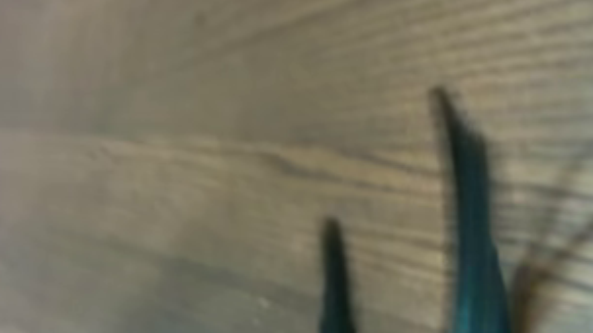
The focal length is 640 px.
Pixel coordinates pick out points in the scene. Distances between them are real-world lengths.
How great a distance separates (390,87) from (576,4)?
94 millimetres

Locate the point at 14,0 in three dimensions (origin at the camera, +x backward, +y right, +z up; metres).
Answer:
(-0.694, -0.279, 0.166)

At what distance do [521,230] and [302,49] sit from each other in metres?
0.167

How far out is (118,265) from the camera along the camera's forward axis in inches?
17.87

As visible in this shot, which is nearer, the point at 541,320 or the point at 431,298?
the point at 541,320

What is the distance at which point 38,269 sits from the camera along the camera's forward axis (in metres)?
0.545

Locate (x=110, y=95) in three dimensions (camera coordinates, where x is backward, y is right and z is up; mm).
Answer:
(-506, -137, 53)

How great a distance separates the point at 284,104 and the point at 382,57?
70 mm

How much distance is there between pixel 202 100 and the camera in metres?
0.414

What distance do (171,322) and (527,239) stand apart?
240 millimetres

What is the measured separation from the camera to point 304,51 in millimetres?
350

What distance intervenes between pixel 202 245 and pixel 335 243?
10.9cm

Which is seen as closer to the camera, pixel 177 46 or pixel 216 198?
pixel 216 198

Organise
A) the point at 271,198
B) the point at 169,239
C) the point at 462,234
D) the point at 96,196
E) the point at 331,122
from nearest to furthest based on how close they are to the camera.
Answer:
the point at 462,234, the point at 331,122, the point at 271,198, the point at 169,239, the point at 96,196

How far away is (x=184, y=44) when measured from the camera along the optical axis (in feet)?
1.448

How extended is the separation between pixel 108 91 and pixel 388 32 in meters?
0.273

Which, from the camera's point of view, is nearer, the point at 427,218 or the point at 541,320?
the point at 541,320

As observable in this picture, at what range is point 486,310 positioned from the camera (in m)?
0.241

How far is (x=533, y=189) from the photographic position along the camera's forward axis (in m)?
0.235

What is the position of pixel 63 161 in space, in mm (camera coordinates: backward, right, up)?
(-546, -184, 3)

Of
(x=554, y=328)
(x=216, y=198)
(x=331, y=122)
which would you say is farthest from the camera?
(x=216, y=198)

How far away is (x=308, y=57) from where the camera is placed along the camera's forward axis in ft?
1.137

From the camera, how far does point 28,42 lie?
2.114 ft
